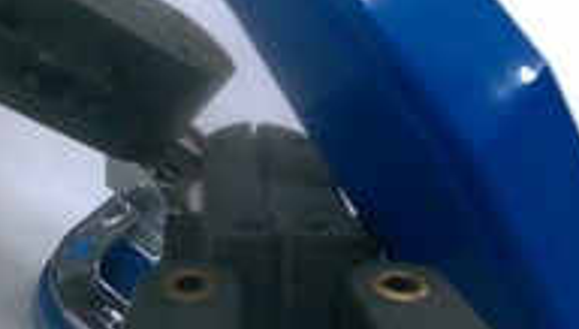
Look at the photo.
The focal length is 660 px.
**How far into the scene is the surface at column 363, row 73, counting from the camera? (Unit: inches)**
2.9

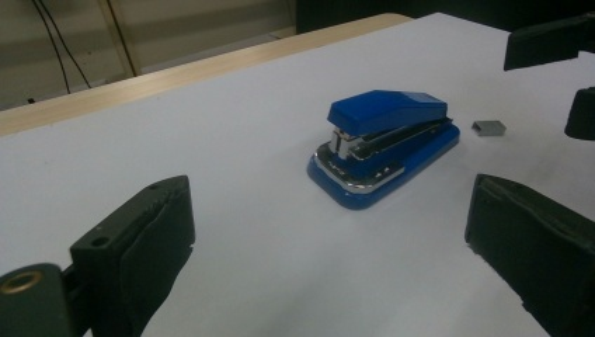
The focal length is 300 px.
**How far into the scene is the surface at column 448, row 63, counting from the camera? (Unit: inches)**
14.9

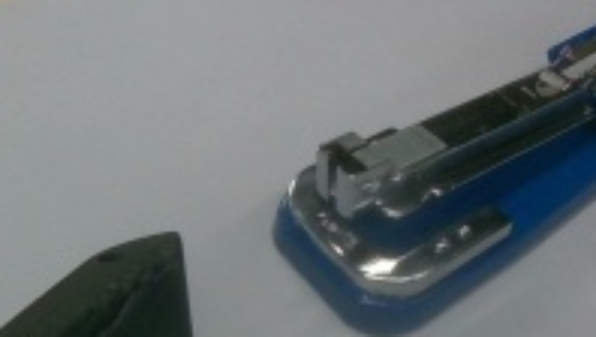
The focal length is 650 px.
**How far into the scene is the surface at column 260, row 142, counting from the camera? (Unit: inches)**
9.0

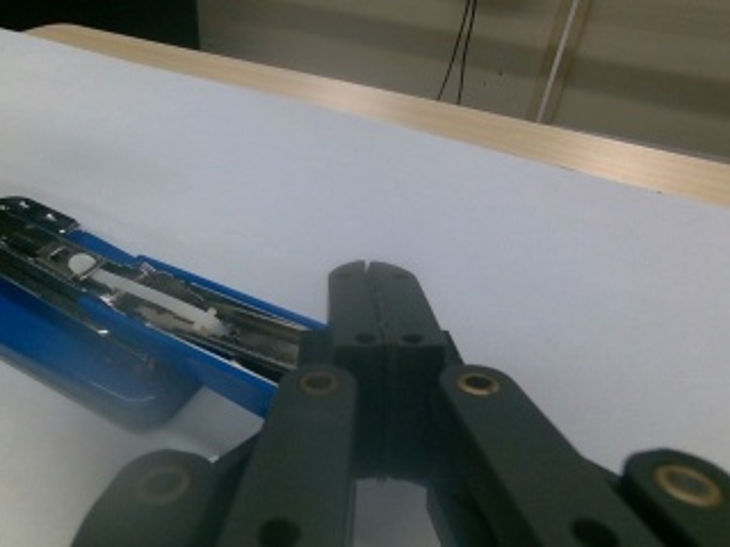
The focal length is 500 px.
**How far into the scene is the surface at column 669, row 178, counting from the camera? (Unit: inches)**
12.4

